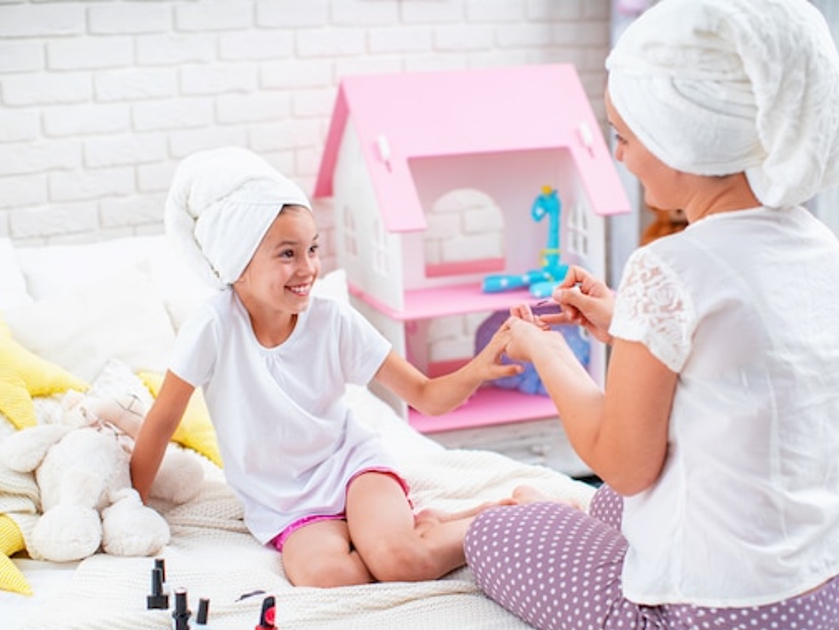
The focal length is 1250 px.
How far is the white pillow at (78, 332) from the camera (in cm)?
264.8
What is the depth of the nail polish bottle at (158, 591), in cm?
185.9
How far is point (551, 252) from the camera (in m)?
3.385
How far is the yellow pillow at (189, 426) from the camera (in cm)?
252.3
